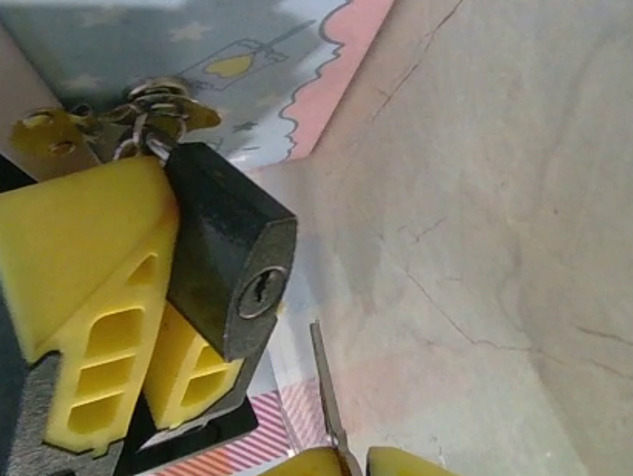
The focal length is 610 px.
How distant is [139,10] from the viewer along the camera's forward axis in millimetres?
87

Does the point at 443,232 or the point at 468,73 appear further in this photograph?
the point at 443,232

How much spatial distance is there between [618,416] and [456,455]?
7.0cm

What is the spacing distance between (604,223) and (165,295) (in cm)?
8.2

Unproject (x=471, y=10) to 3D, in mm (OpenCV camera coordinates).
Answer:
(21, -31, 83)

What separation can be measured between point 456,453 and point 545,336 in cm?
6.3

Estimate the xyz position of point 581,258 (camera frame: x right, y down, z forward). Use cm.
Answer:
(3.2, 0.3, 7.3)

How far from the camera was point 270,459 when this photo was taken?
2.420ft

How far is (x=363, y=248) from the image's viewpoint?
17.0cm

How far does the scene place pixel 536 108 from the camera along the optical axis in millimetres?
74

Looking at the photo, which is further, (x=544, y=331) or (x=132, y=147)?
(x=132, y=147)

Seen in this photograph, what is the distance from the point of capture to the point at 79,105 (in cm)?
11.1

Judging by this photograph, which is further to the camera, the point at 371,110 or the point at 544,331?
the point at 371,110

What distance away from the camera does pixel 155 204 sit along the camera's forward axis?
0.110 meters

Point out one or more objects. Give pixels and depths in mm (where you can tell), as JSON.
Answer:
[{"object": "padlock", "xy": [229, 244], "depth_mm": 103}, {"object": "key", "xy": [323, 382]}]

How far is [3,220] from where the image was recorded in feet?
0.372

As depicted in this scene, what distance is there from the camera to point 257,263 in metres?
0.103

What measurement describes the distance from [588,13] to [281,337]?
413mm
